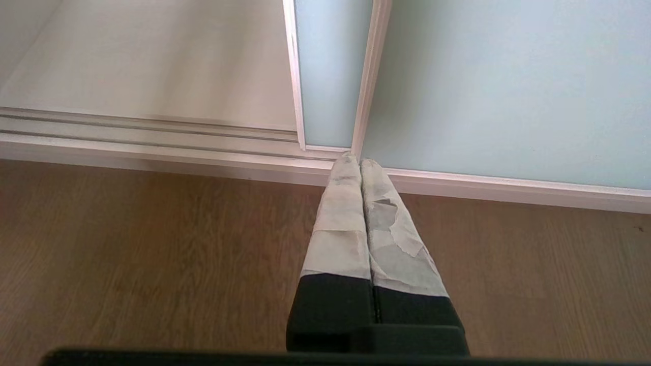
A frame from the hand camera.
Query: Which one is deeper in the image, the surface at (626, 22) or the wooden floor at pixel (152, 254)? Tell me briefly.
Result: The wooden floor at pixel (152, 254) is the more distant one.
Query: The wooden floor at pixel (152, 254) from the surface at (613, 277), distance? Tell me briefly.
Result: It comes to 41.2 inches.
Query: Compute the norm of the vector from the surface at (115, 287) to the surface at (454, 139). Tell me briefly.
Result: roughly 29.5 inches
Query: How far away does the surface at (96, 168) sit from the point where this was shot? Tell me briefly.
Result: That's 31.7 inches.
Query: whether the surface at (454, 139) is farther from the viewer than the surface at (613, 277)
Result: No.
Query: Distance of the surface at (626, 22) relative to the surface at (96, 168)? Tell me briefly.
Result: About 40.2 inches apart.
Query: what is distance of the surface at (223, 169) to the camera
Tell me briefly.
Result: About 30.6 inches from the camera.
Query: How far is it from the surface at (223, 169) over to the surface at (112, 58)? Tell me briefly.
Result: Just about 17.5 inches.
